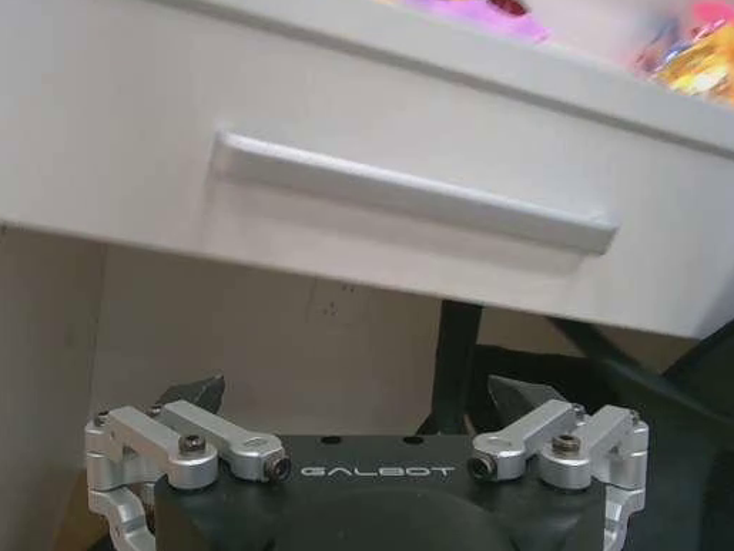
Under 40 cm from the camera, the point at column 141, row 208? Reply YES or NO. YES.
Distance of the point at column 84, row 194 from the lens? It's 25.6 cm away.
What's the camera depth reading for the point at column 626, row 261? Maybe 35.1 cm.
